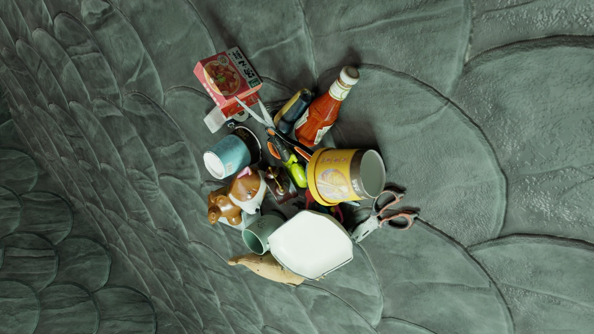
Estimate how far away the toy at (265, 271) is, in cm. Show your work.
Edges: (231, 257), (301, 283)
True span across the line of sight ≈ 20.6 cm
Span in pixels = √((301 − 231)² + (283 − 257)²) = 75 px
Focal length ≈ 430 px
Distance from the camera = focal length × true span ÷ span in pixels = 430 × 20.6 ÷ 75 = 118.1 cm
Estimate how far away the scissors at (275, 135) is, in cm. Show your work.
Edges: (235, 97), (309, 160)
True span across the line of sight ≈ 20.2 cm
Span in pixels = √((309 − 235)² + (160 − 97)²) = 97 px
Distance from the camera = focal length × true span ÷ span in pixels = 430 × 20.2 ÷ 97 = 89.5 cm
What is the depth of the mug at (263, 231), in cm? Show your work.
Edges: (247, 246), (285, 217)
True span across the line of sight ≈ 12.9 cm
Span in pixels = √((285 − 247)² + (246 − 217)²) = 48 px
Distance from the camera = focal length × true span ÷ span in pixels = 430 × 12.9 ÷ 48 = 115.6 cm
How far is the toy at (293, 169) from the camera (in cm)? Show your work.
Edges: (288, 150), (306, 187)
True span across the line of sight ≈ 9.7 cm
Span in pixels = √((306 − 288)² + (187 − 150)²) = 41 px
Distance from the camera = focal length × true span ÷ span in pixels = 430 × 9.7 ÷ 41 = 101.7 cm
